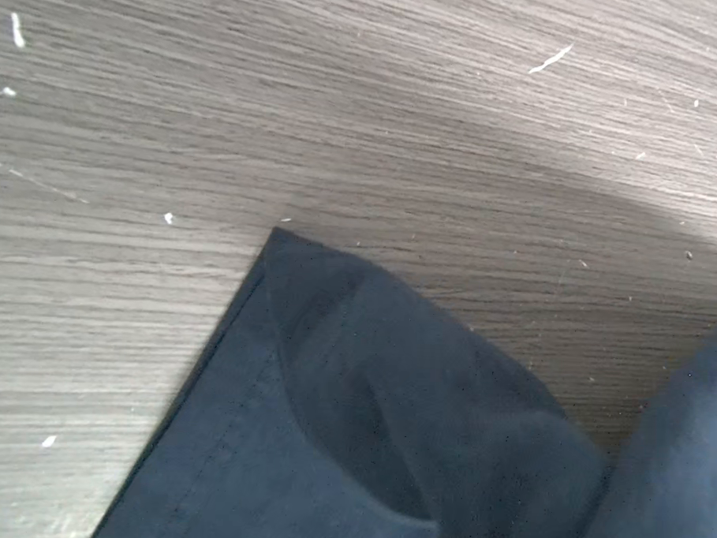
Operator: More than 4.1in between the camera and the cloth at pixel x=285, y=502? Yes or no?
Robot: Yes.
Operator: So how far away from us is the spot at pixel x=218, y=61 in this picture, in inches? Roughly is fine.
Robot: 8in.
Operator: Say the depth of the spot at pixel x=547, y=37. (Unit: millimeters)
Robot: 211mm.
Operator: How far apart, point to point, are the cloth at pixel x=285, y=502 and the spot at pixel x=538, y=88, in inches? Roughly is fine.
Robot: 7in.
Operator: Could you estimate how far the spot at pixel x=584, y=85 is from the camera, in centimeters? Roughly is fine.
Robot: 22cm.
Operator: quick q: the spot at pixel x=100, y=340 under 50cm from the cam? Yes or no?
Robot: Yes.
